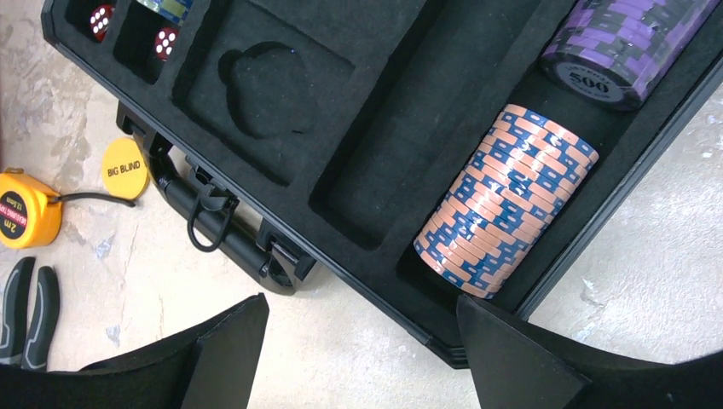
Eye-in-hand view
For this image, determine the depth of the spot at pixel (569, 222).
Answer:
Approximately 5.6 in.
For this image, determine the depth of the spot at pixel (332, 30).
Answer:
Approximately 6.6 in.
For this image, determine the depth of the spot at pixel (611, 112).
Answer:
Approximately 6.0 in.
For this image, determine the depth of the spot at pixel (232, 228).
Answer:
Approximately 9.1 in.
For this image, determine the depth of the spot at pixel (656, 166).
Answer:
Approximately 6.9 in.
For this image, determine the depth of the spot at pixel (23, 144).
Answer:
Approximately 12.8 in.
